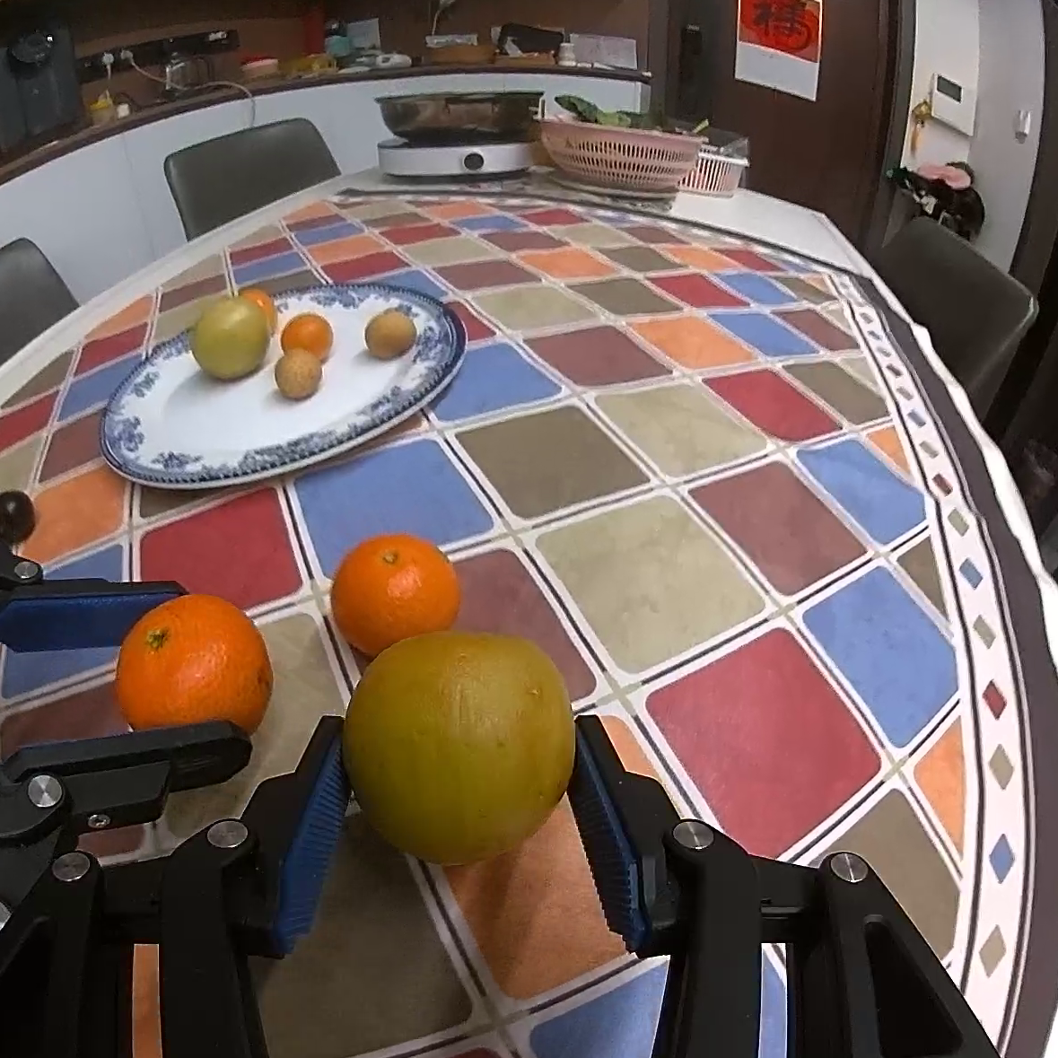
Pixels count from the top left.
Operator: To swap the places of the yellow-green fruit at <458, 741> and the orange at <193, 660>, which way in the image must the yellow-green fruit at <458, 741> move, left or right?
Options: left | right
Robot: left
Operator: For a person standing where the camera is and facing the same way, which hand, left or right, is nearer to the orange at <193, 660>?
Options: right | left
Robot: left
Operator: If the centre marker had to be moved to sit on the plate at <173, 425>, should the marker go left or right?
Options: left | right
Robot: left
